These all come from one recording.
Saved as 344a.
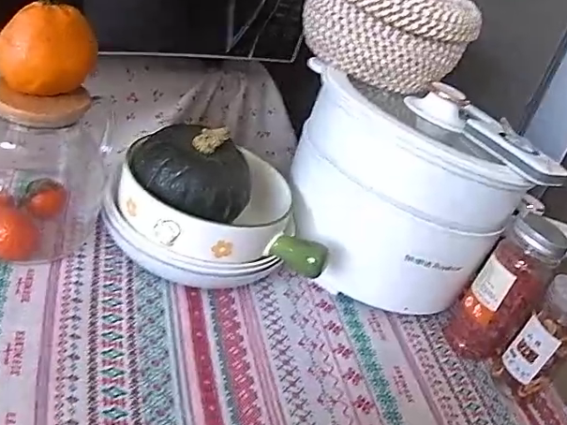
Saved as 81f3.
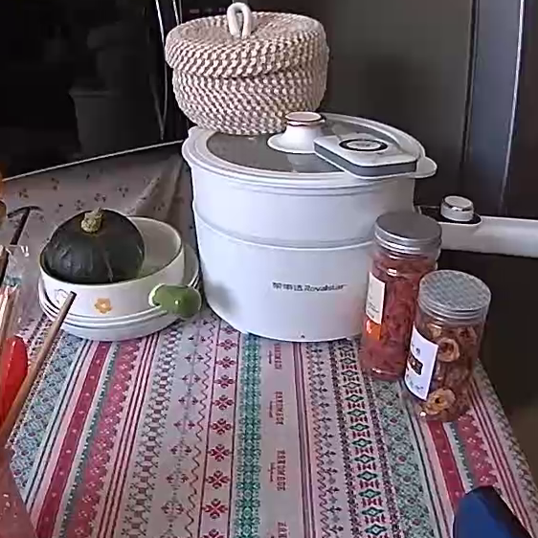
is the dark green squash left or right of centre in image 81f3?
left
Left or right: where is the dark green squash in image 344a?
left
